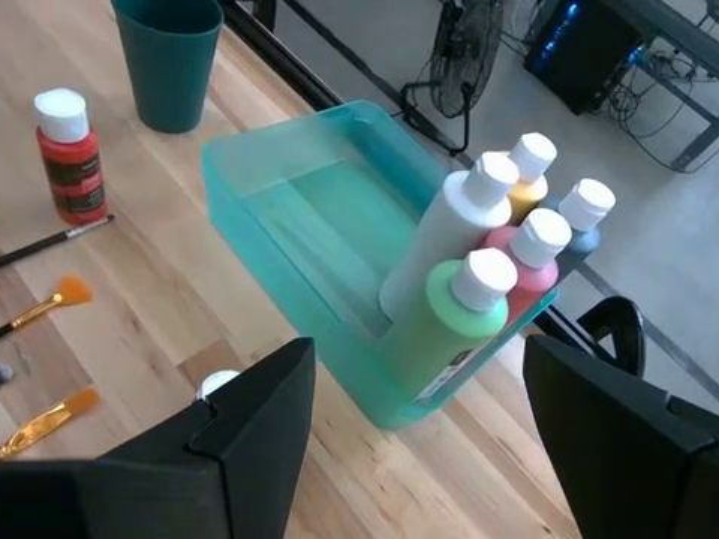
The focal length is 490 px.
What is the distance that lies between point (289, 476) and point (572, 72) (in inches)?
116.31

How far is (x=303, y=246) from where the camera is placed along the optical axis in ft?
1.39

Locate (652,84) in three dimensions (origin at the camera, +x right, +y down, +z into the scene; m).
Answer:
(1.696, -1.072, 2.710)

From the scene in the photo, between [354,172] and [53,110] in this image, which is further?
[354,172]

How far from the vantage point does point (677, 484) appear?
5.8cm

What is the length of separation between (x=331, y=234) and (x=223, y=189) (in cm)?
11.4

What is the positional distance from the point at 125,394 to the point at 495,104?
8.020ft

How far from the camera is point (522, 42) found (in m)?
2.94

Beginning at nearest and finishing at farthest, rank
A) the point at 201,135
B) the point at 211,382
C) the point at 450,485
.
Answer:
the point at 211,382 → the point at 450,485 → the point at 201,135

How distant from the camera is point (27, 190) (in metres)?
0.38

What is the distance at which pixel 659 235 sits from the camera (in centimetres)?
219.4

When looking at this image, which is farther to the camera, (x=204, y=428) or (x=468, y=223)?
(x=468, y=223)

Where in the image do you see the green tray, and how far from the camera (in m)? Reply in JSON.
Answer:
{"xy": [292, 210], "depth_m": 0.443}

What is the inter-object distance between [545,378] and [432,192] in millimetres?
379

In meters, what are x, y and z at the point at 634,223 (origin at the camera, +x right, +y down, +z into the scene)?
(1.277, -0.213, 2.185)

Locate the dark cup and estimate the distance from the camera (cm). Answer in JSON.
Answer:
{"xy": [171, 60], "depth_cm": 38.7}

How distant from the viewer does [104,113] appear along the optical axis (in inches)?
17.53

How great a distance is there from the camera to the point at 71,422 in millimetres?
295

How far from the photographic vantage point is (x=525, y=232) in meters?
0.27
